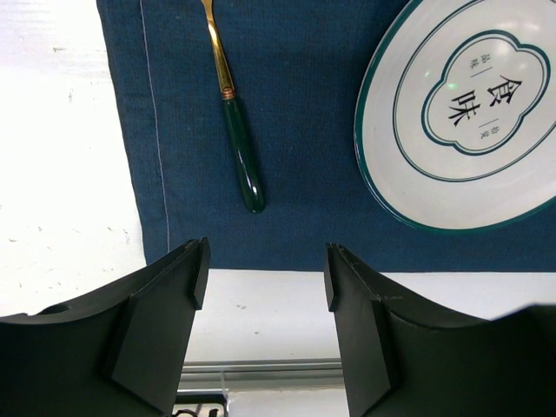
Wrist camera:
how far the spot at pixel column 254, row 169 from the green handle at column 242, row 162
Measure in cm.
1.0 centimetres
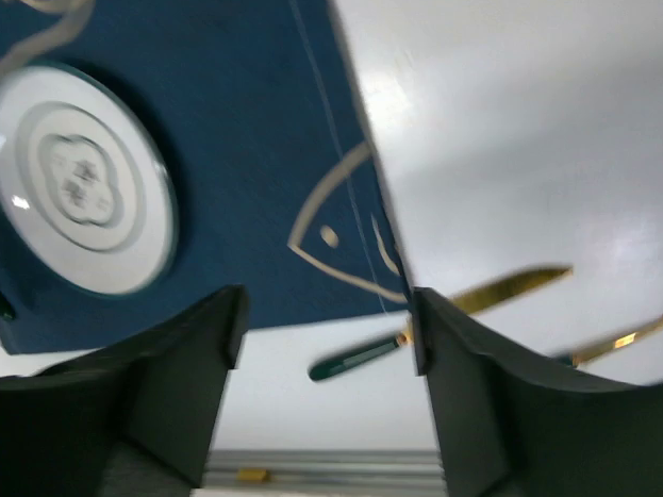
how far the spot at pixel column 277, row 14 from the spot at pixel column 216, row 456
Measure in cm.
39.5 centimetres
